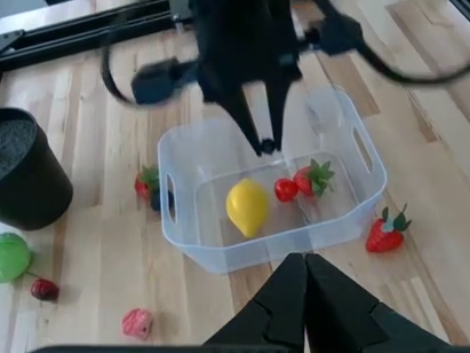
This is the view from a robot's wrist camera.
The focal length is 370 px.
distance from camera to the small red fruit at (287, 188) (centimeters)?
39.1

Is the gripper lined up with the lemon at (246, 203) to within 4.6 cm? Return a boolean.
false

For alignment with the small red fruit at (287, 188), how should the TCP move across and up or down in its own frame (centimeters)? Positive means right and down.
0.1, 5.8

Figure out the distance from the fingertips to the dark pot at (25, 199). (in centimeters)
38.7

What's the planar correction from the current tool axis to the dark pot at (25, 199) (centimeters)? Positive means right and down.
-27.3, 6.7

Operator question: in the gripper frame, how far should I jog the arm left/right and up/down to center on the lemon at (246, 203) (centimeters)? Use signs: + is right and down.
-4.0, 6.1

